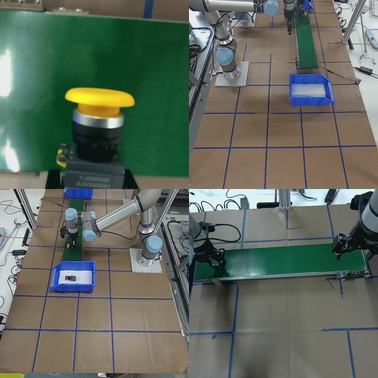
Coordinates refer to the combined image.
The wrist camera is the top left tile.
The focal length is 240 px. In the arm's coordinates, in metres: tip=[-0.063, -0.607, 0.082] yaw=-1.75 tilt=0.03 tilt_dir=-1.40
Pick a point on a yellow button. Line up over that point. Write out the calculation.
Yellow button: at (99, 122)
Where the gripper would land: (85, 151)
Error right in the picture ~ 0.002 m
Error up in the picture ~ 0.046 m
Picture right, in the arm's axes = (cos(yaw), sin(yaw)) = (cos(-1.75), sin(-1.75)) = (-0.178, -0.984)
Picture up, in the arm's axes = (-sin(yaw), cos(yaw)) = (0.984, -0.178)
Move = error right * picture right + error up * picture up = 0.002 * (-0.178, -0.984) + 0.046 * (0.984, -0.178) = (0.045, -0.010) m
Target = tip + move = (-0.063, -0.607) + (0.045, -0.010) = (-0.018, -0.617) m
Length of the move = sqrt(0.045**2 + (-0.010)**2) = 0.046 m
Lined up already (within 0.02 m)? 0.046 >= 0.02, so no
